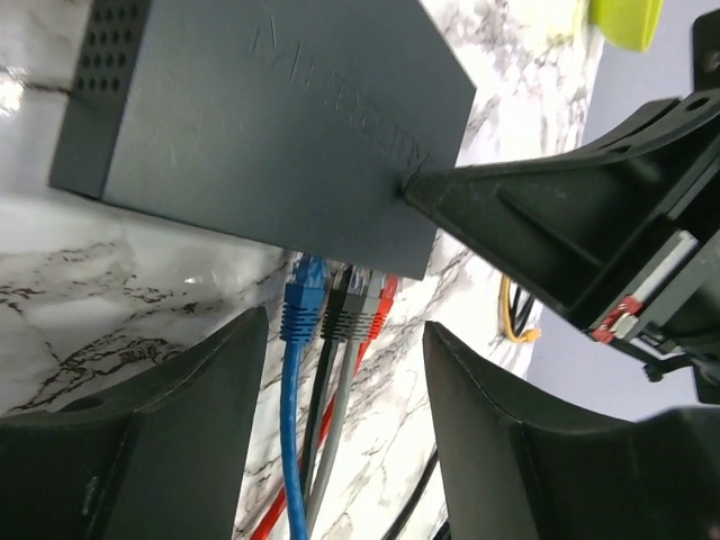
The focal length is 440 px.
Q: Sideways, where's the red plug at x=386, y=298 compared to the fingertips, in millimeters?
A: right: 18 mm
Q: distance from fingertips to the blue plug at x=302, y=304, in millimeters?
A: 20 mm
Q: If the jaws kept going straight ahead, would they pass within 10 mm of the black plug at x=334, y=309?
[1] No [2] Yes
A: 1
Q: How far ahead of your fingertips is the red plug at x=386, y=298, counting only the way the gripper faces?
[1] 29 mm [2] 46 mm [3] 18 mm
A: 2
Q: What's the remaining forward stroke to the switch at x=281, y=124?
[1] 16 mm [2] 26 mm [3] 10 mm
A: 2
Q: How much more forward travel do the fingers need to be level with the black plug at x=334, y=309, in millimeters?
A: 26 mm
Q: For this frame, decide whether the end effector is aligned with the grey plug at x=358, y=309 to within 50 mm.
[1] No [2] Yes
A: 2
Q: What distance along the pointing axis separates the jaws from the grey plug at x=358, y=309?
[1] 14 mm [2] 64 mm [3] 30 mm
A: 3
